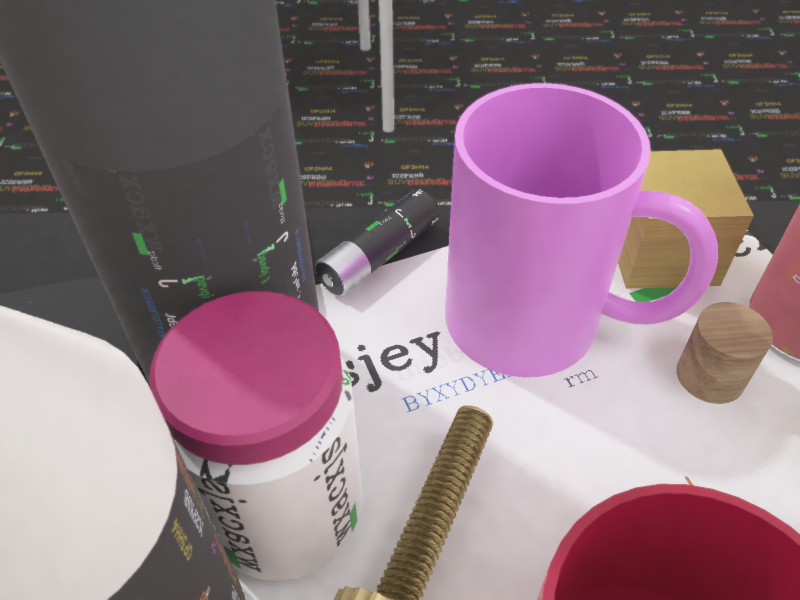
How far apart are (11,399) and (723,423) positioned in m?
0.283

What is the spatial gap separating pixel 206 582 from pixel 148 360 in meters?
0.101

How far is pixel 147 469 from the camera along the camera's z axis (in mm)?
158

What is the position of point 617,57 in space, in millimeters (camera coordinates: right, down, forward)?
(601, -670, 2081)

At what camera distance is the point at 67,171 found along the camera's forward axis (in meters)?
0.210

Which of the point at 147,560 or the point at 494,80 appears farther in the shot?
the point at 494,80

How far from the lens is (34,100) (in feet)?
0.633

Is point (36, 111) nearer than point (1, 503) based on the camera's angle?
No

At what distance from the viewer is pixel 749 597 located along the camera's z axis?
0.238m

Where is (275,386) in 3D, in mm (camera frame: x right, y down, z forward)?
(-36, 25, 215)

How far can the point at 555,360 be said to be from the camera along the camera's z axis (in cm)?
33.2

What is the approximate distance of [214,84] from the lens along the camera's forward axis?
19.3 cm

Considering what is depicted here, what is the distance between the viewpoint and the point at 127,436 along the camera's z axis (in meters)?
0.156

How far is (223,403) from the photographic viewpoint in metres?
0.212

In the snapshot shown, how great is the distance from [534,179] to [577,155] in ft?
0.080

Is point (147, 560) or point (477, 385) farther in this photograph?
point (477, 385)

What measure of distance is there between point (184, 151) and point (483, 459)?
7.06 inches

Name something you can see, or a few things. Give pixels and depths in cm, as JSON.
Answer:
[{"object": "mug", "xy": [552, 247], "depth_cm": 27.6}, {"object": "bolt", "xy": [432, 511], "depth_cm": 27.2}]
